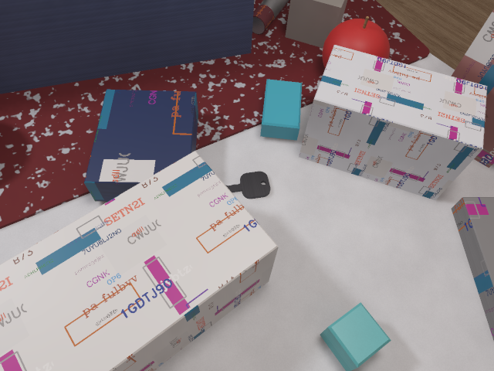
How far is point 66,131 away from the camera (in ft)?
1.121

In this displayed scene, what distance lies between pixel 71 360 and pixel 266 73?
29.4cm

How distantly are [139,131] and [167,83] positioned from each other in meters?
0.087

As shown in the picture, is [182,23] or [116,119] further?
[182,23]

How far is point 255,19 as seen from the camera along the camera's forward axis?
0.402 meters

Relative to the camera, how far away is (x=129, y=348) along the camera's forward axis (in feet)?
0.643

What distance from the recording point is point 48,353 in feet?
0.634

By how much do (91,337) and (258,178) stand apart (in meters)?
0.173

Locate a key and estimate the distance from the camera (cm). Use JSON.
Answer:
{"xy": [252, 185], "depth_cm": 32.1}

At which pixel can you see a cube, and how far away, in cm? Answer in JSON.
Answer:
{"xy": [354, 338], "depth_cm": 24.1}

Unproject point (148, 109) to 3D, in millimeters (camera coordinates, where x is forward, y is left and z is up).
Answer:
(320, 79, 61)

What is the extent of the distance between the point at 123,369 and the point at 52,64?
0.270 metres

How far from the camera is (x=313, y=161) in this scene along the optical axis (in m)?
0.338

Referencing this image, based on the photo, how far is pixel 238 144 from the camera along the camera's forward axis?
0.346 m

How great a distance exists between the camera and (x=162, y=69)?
1.260 ft

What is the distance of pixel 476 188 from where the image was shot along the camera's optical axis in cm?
33.2

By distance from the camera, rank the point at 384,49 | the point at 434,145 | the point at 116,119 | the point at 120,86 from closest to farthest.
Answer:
the point at 434,145
the point at 116,119
the point at 384,49
the point at 120,86

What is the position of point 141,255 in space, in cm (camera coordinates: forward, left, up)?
(22.1, 5.8, -3.9)

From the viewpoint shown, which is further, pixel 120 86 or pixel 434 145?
pixel 120 86
